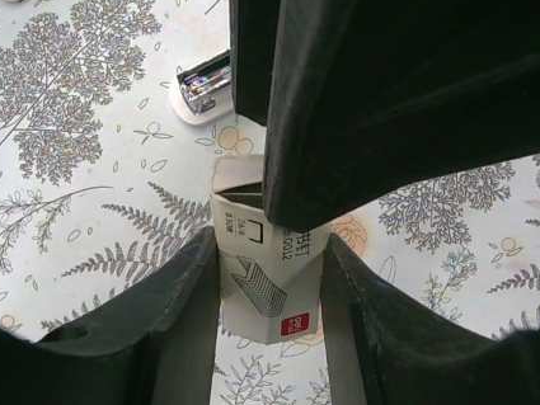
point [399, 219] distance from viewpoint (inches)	11
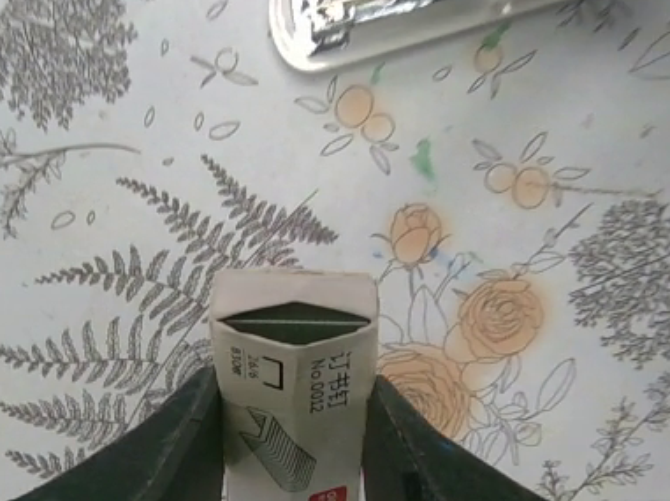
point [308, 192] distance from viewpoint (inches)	9
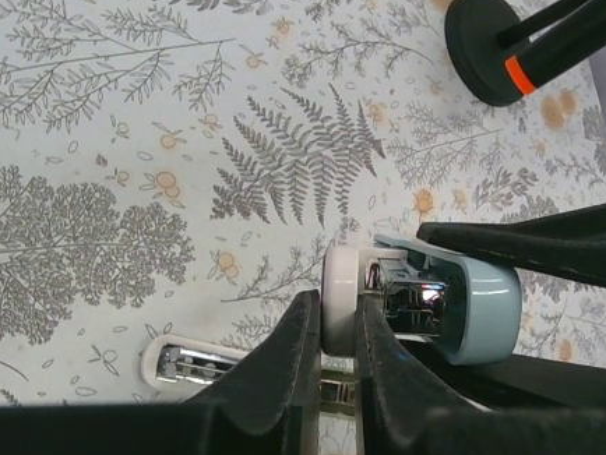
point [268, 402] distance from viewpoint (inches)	3
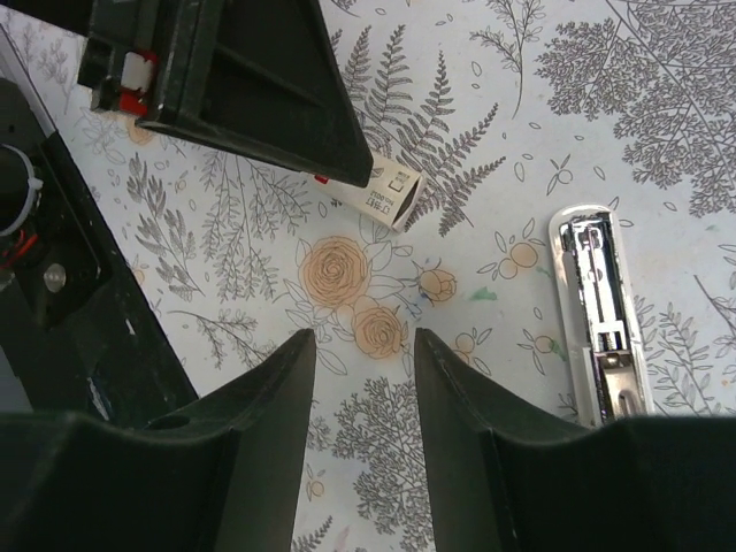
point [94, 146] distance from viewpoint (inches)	12
